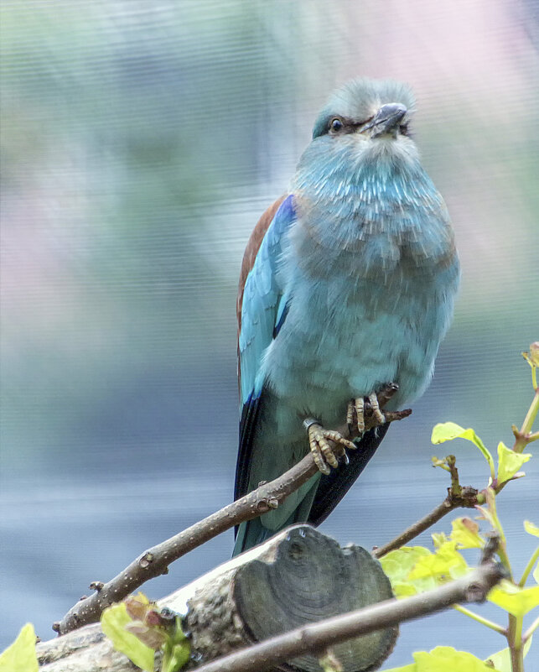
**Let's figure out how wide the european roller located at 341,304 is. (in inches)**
4.9 in.

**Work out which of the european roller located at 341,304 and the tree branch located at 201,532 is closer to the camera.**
The tree branch.

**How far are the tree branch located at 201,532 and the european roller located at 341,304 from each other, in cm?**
20.7 cm.

